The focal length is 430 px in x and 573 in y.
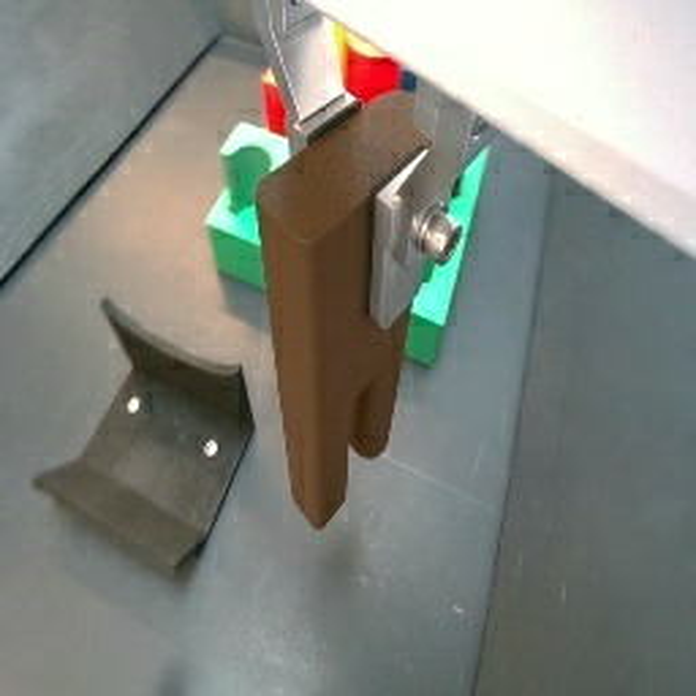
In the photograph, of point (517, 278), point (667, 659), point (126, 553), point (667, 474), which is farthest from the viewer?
point (517, 278)

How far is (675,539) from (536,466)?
9.8 cm

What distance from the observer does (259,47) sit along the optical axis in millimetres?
619

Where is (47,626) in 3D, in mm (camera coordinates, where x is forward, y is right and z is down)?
(294, -204, 146)

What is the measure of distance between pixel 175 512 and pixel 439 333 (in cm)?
23.7

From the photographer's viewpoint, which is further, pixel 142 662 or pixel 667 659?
pixel 142 662

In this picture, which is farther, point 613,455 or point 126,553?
point 126,553

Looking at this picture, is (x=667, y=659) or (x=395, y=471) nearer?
(x=667, y=659)

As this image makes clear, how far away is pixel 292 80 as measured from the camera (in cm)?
12.0

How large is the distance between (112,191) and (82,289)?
0.359 feet

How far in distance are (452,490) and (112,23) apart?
0.568 m

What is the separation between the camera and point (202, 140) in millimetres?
526

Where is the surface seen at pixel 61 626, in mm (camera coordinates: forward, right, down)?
(294, -195, 147)

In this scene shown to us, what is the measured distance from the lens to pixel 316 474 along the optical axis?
0.188 metres

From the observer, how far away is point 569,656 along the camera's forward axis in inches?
9.83

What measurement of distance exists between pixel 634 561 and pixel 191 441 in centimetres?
31.5

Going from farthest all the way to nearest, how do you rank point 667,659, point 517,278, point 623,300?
point 517,278 > point 623,300 > point 667,659

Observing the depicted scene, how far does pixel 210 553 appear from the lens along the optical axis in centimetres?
31.8

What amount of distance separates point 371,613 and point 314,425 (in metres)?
0.191

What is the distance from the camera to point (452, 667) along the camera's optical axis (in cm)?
29.1

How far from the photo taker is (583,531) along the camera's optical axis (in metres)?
0.280

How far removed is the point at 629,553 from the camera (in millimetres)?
254

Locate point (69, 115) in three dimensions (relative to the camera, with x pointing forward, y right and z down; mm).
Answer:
(473, -305, -197)
